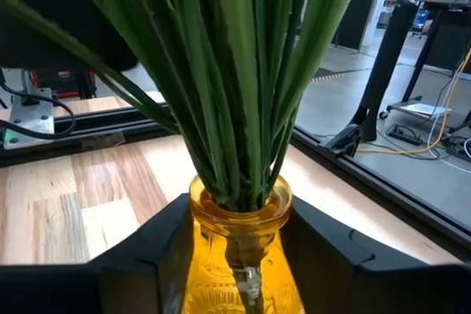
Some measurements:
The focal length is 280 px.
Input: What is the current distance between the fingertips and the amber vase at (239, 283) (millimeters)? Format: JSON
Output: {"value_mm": 28}
